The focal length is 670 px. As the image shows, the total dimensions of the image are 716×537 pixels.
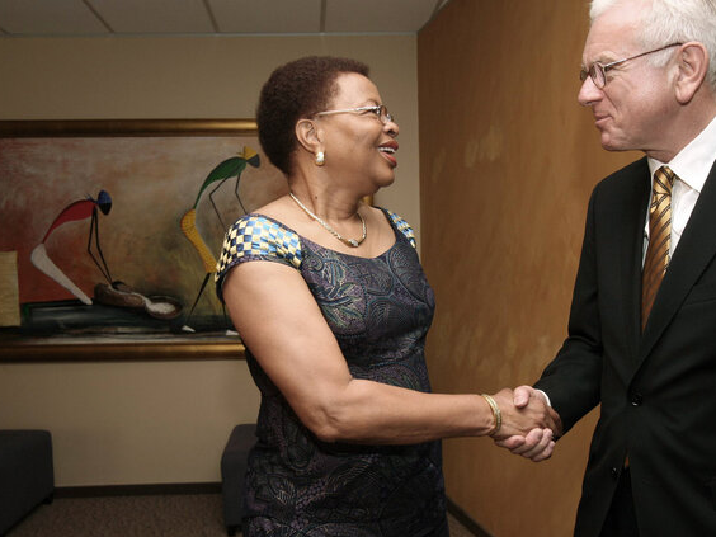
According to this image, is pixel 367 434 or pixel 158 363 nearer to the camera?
pixel 367 434

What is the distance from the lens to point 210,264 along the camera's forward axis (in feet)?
14.9

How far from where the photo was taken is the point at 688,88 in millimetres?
1229

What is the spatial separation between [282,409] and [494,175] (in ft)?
7.33

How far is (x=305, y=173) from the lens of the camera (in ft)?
5.08

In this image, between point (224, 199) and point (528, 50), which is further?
point (224, 199)

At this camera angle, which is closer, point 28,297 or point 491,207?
point 491,207

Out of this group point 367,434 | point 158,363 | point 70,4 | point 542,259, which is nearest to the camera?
point 367,434

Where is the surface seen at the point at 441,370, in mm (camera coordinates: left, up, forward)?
(-514, -625, 4129)

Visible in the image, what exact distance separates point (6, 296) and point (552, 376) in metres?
4.00

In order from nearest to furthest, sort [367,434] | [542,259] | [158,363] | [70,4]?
[367,434]
[542,259]
[70,4]
[158,363]

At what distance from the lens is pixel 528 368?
306 centimetres

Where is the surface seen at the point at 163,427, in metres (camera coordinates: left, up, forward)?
(1.30, -1.06, 4.61)

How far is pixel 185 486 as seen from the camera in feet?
15.0

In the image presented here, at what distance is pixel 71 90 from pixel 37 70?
246 mm

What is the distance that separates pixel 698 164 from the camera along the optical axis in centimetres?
124

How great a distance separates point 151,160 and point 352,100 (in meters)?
3.29

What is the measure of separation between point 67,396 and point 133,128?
5.96ft

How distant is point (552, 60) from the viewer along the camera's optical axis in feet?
9.03

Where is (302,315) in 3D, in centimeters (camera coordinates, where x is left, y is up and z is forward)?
(10, -9, 127)

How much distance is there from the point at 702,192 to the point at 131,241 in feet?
13.0

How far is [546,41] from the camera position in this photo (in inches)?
110

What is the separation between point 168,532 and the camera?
3937 millimetres
